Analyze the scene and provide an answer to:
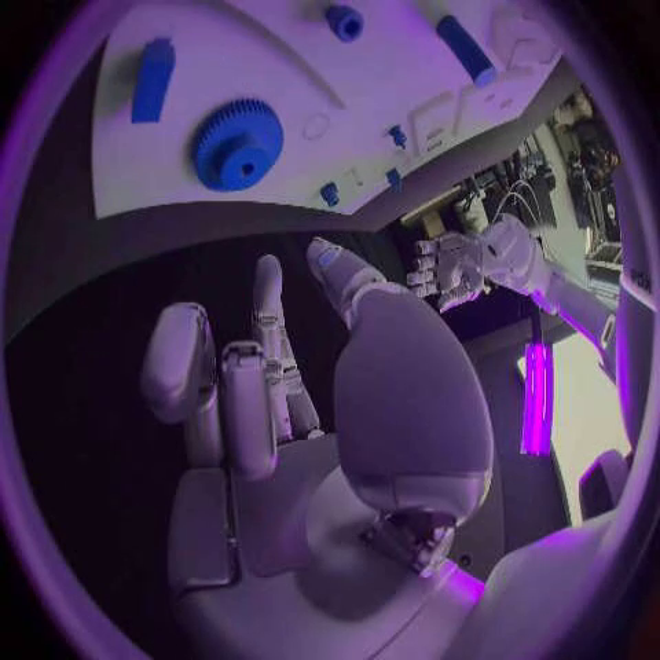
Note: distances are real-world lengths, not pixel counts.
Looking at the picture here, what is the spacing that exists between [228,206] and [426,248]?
30.5 centimetres

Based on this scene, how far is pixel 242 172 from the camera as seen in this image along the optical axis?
0.10 metres

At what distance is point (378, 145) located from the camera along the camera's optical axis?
0.563 feet

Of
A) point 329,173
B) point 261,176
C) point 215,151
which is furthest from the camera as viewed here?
point 329,173

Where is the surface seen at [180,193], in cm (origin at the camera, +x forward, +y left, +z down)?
(10.1, 10.9, -8.3)

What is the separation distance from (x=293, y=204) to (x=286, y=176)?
0.194ft

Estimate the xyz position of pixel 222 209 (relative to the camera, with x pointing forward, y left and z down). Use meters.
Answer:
(0.154, 0.102, -0.097)

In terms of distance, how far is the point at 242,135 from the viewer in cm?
8.1

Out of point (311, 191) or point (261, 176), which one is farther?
point (311, 191)

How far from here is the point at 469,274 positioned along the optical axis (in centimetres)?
26.5

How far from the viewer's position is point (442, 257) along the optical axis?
282 millimetres

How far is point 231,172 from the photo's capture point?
0.09 meters

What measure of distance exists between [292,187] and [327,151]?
0.05m

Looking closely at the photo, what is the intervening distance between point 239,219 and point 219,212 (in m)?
0.04

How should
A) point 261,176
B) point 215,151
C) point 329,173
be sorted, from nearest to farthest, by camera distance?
point 215,151 → point 261,176 → point 329,173

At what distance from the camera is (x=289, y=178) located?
0.17 metres

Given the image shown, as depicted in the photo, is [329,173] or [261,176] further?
[329,173]

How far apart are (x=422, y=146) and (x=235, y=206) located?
0.25m

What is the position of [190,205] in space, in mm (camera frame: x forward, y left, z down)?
(121, 115, -86)

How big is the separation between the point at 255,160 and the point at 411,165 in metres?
0.29

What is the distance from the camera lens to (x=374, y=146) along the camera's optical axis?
0.17m

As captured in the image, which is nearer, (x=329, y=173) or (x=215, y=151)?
(x=215, y=151)

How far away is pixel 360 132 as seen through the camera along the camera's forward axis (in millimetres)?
142
